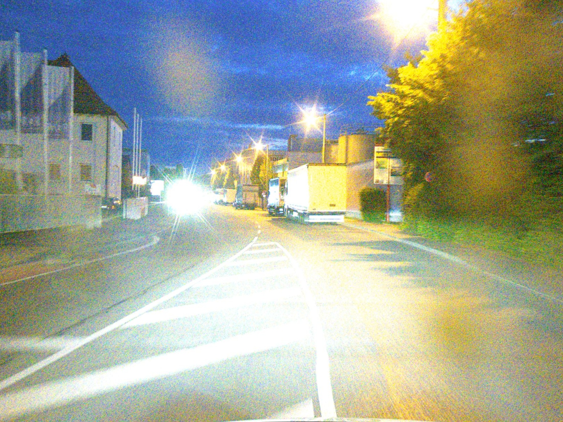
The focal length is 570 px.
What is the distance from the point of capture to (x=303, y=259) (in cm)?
1563

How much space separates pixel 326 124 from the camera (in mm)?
58110

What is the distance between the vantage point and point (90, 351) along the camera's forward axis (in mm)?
5950

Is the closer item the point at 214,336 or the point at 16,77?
the point at 214,336

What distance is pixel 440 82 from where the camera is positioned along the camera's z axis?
1597cm

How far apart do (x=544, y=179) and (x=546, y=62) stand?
278 cm

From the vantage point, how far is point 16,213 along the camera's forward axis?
19.4 metres

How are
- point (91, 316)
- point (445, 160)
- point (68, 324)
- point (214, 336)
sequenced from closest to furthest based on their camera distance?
point (214, 336), point (68, 324), point (91, 316), point (445, 160)

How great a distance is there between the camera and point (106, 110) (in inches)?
1713

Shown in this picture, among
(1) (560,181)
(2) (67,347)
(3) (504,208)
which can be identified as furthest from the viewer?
(3) (504,208)

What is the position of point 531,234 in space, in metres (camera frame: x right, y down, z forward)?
(6.95, 0.61, 15.55)

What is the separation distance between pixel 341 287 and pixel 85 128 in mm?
37706

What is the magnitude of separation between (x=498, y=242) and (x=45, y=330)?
13.6 m

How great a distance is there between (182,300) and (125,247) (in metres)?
11.6

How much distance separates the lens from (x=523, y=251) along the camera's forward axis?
15035 mm

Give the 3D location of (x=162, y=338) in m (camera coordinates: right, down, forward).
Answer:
(-1.36, 1.38, 6.53)

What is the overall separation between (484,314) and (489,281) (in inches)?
147

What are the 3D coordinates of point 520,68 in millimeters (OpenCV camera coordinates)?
(5326, -3040, 12454)

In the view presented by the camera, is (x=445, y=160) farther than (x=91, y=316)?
Yes

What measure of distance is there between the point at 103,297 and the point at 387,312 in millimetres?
4625

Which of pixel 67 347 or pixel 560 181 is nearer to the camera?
pixel 67 347

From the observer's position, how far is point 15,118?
67.8 ft

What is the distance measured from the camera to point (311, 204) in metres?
37.6
